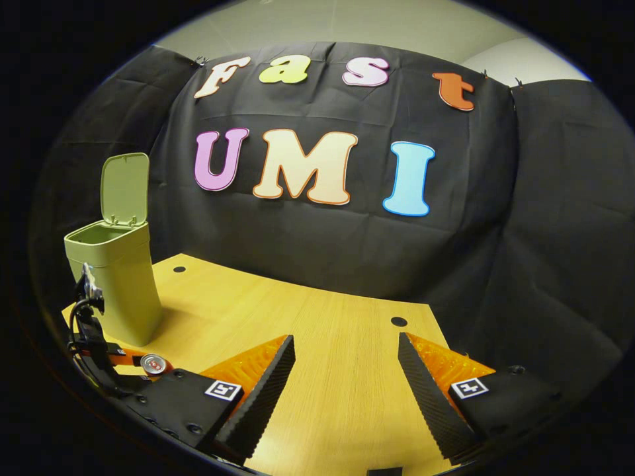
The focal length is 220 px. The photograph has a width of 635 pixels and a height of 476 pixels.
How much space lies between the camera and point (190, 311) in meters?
0.508

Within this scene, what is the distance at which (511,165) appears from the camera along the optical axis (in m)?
0.539

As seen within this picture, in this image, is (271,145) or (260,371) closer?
(260,371)

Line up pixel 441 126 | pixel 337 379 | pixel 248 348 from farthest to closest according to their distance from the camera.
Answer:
pixel 441 126 > pixel 248 348 > pixel 337 379

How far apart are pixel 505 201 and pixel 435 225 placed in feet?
1.069

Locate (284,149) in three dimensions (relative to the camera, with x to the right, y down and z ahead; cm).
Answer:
(-12.3, -36.4, 71.9)

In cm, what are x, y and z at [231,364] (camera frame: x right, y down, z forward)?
(-5.1, 7.8, 9.5)

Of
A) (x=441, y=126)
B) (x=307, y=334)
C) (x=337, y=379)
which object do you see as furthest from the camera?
(x=441, y=126)

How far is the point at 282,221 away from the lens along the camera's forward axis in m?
0.772

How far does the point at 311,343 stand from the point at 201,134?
3.309ft

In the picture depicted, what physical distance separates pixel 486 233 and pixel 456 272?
8.24 inches

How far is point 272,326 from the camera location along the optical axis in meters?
0.514

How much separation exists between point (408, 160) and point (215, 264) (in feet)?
2.878

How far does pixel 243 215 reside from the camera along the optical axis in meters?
0.802

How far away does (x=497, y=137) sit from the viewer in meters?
0.534

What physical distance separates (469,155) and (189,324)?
105.5cm

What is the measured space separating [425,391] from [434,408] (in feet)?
0.051

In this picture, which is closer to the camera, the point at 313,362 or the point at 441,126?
the point at 313,362

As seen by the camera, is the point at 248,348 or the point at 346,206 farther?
the point at 346,206

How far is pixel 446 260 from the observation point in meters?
0.681

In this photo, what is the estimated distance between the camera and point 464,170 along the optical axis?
59.8 centimetres

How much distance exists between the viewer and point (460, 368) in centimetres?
7.6

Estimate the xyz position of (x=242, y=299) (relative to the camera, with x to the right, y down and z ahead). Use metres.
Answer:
(-0.239, 0.211, 0.628)
